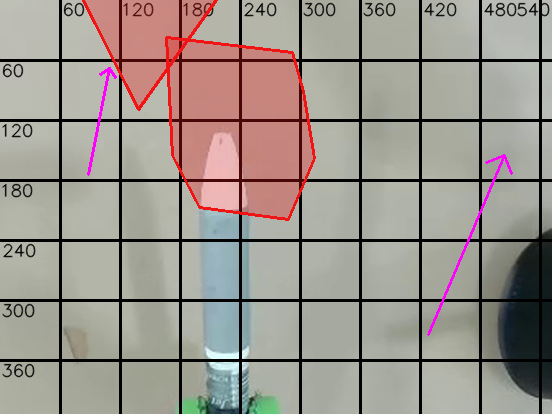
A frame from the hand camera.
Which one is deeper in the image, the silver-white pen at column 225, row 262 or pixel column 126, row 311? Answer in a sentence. The more distant is pixel column 126, row 311.
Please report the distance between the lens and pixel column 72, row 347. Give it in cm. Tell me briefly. Approximately 19.1 cm.
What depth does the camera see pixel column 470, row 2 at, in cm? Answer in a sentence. The camera is 24.4 cm from pixel column 470, row 2.
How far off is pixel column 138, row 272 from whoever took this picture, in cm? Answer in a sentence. It's about 19.9 cm away.
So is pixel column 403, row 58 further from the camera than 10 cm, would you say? yes
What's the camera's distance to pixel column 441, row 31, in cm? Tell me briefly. Close to 23.8 cm.
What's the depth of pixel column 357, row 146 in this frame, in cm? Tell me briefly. Roughly 22.5 cm.
